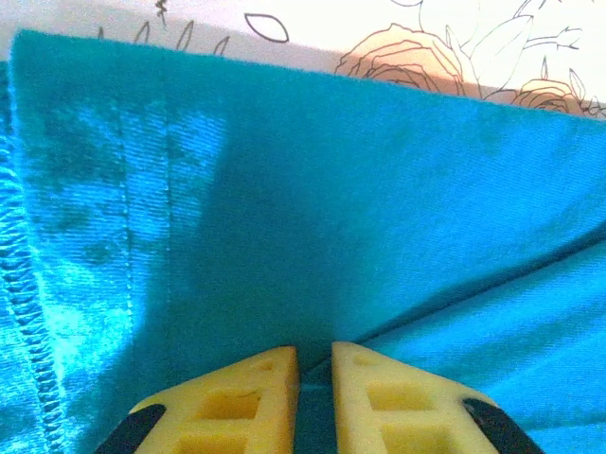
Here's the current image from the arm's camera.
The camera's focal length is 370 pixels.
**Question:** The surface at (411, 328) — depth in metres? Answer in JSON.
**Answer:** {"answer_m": 0.094}

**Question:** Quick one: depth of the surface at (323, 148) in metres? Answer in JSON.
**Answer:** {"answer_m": 0.074}

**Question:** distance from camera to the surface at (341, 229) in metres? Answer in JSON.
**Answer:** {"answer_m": 0.081}

